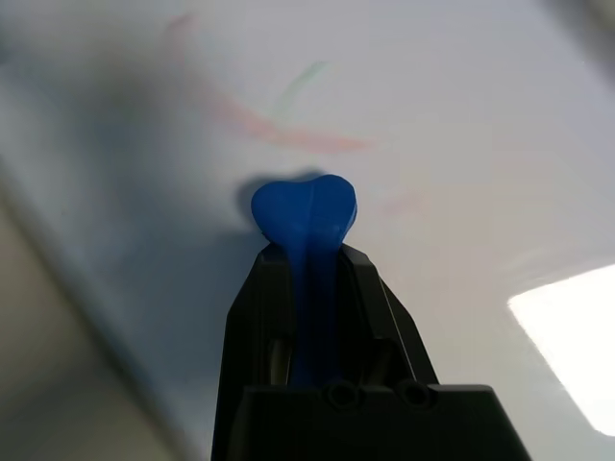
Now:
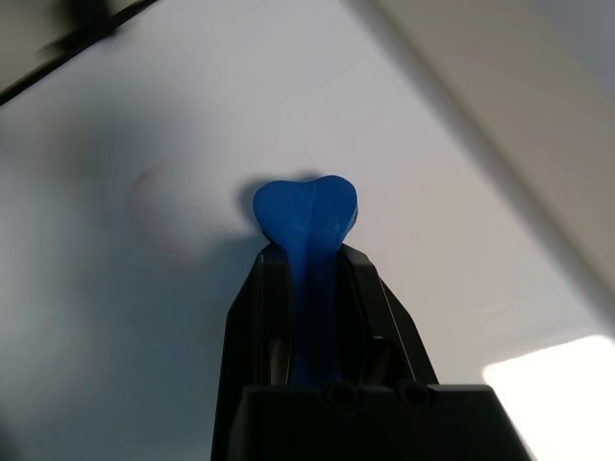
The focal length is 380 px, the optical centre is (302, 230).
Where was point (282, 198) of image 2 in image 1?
moved
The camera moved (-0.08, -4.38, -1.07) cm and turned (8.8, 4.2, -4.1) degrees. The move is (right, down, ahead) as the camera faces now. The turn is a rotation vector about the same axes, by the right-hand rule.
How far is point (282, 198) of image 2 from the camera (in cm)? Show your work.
Match in image 1: it moved, so can't triangulate
Estimated depth: about 13.9 cm
